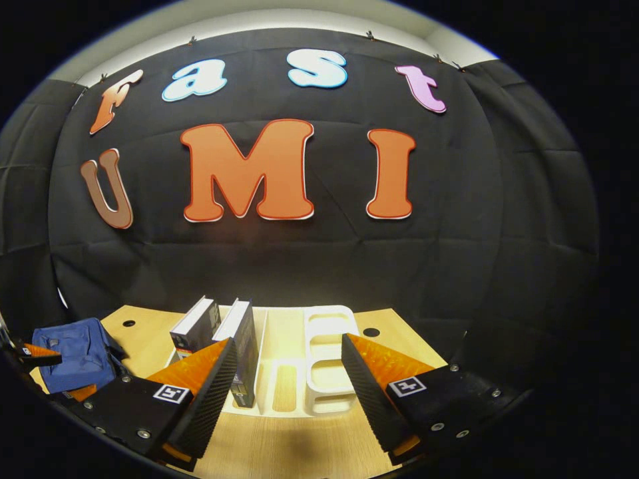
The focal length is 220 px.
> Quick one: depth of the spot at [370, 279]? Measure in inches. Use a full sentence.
The camera sees the spot at [370, 279] at a depth of 25.2 in.
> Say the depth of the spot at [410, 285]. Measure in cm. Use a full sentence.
Along the camera's viewing axis, the spot at [410, 285] is 67.1 cm out.
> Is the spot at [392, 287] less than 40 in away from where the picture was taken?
yep
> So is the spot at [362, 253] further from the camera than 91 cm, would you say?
nope
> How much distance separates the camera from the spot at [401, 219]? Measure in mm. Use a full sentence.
The camera is separated from the spot at [401, 219] by 583 mm.
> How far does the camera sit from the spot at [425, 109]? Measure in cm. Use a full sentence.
The spot at [425, 109] is at a depth of 51.7 cm.
